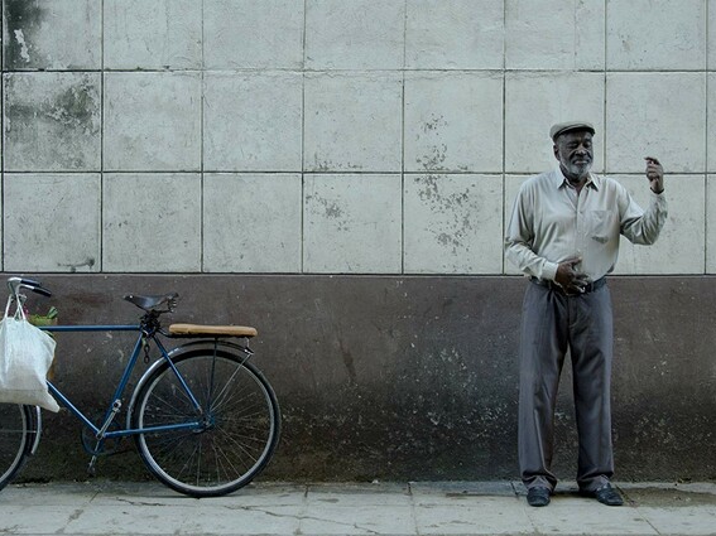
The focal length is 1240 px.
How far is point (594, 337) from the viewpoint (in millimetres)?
6446

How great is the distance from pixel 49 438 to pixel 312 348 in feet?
5.20

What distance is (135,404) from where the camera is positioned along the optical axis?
659 cm

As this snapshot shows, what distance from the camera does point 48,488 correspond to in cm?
683

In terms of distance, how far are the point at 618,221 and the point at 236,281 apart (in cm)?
211

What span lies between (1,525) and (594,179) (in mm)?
3470

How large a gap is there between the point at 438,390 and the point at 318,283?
35.9 inches

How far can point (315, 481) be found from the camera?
23.0 feet

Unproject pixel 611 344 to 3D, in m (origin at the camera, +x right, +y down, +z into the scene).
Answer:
(1.33, 0.40, 6.53)

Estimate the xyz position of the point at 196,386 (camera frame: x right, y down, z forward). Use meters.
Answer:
(-0.88, 0.65, 6.73)

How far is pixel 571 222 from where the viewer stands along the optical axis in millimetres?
6426

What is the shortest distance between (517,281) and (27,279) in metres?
2.73

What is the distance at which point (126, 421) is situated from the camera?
21.7ft

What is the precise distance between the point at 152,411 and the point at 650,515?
2715 millimetres

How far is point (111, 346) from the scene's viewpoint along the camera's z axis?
699cm

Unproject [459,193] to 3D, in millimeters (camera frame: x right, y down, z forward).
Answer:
(566, -418, 6966)

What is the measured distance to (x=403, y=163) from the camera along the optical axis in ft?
22.8

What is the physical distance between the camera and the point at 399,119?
6.96m
